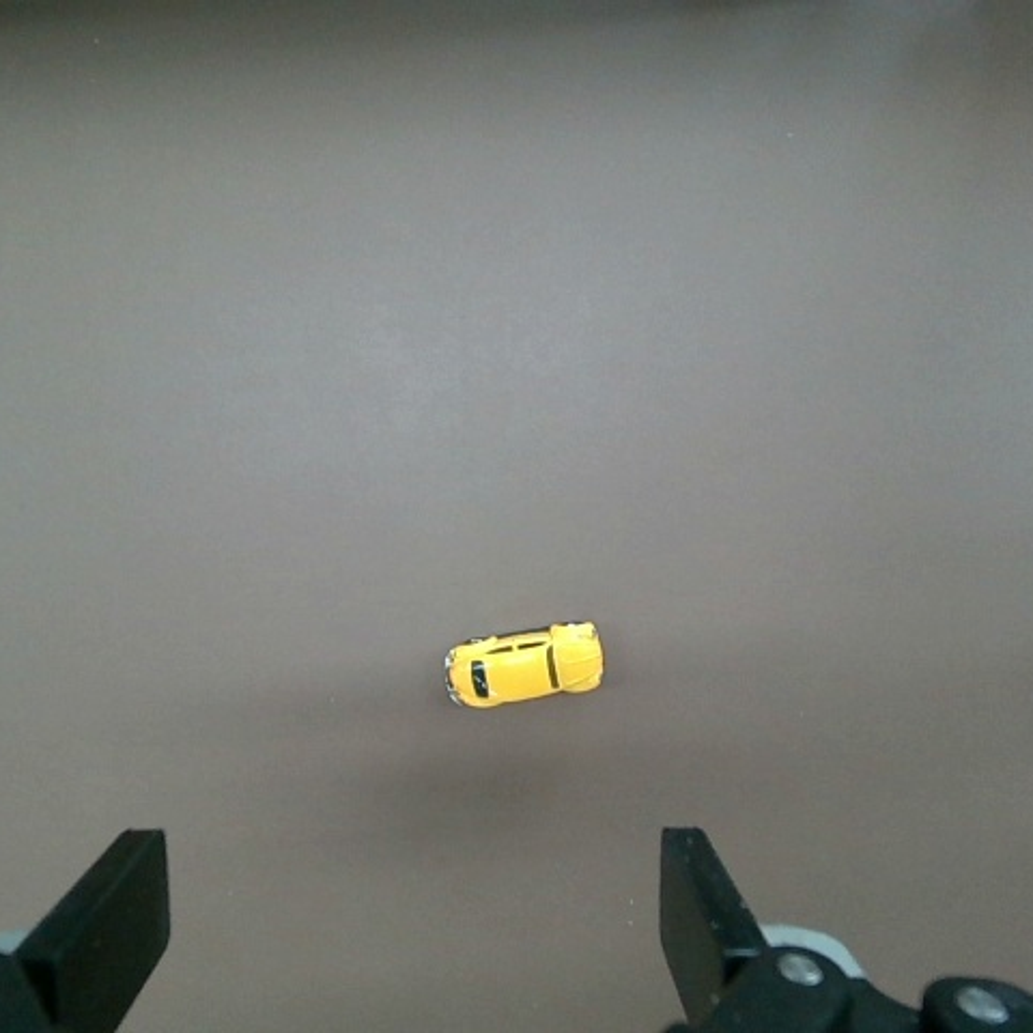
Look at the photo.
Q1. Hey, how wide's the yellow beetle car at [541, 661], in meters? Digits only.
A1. 0.045

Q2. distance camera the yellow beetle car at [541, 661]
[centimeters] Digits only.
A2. 56.6

